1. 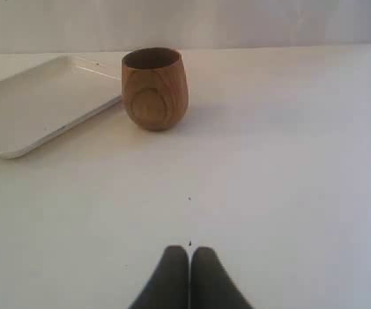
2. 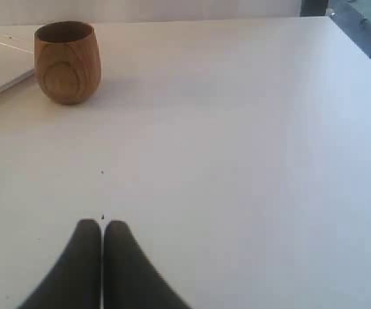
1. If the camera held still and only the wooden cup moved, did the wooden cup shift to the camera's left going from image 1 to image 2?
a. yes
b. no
a. yes
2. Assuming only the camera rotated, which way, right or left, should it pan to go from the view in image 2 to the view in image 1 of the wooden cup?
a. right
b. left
b. left
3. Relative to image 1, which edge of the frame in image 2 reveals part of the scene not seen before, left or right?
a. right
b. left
a. right
